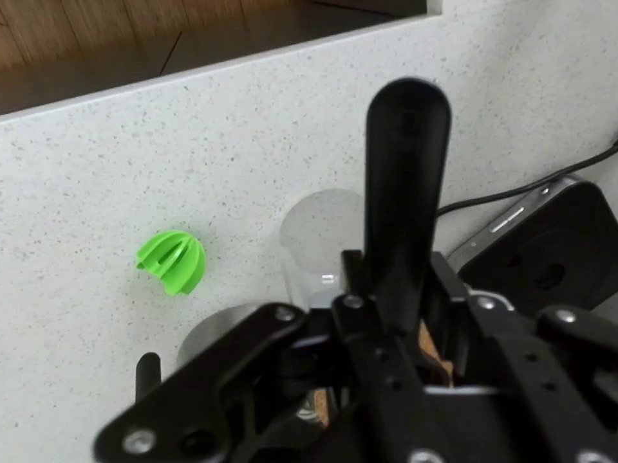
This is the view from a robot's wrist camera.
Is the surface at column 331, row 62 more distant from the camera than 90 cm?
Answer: Nope.
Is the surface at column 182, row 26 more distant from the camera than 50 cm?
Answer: Yep.
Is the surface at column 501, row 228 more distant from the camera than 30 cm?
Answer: Yep.
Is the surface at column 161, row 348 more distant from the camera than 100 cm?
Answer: Nope.
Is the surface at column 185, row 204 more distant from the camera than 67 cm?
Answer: Nope.
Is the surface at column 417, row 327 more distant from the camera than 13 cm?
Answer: Yep.
